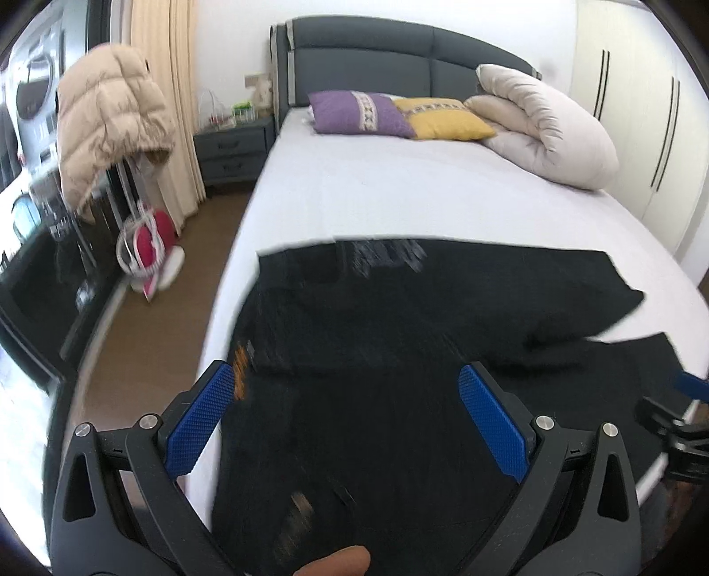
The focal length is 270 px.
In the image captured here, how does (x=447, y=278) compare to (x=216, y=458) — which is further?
(x=447, y=278)

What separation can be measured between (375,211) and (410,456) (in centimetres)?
52.8

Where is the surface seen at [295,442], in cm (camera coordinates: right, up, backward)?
(-5.7, -16.1, -25.0)

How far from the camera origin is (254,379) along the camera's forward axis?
302 millimetres

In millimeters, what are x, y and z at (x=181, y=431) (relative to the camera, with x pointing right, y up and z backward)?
(-52, -44, -64)

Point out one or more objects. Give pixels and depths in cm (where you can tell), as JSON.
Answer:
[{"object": "pants", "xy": [399, 354], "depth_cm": 34.4}, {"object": "nightstand", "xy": [234, 150]}, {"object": "beige puffer jacket", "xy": [106, 132]}]

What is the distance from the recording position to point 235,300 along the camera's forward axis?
41.2cm

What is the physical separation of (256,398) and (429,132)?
134.2 cm

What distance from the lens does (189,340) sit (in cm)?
116.9

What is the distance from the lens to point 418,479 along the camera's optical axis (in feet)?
0.749

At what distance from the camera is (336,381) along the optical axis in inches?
12.30

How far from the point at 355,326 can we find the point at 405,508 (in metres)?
0.247

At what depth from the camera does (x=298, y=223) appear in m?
0.586

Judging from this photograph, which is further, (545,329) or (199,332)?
(199,332)

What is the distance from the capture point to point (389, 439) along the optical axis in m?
0.262

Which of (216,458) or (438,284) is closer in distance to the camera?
(216,458)

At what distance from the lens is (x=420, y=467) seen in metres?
0.238

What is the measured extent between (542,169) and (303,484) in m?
1.469
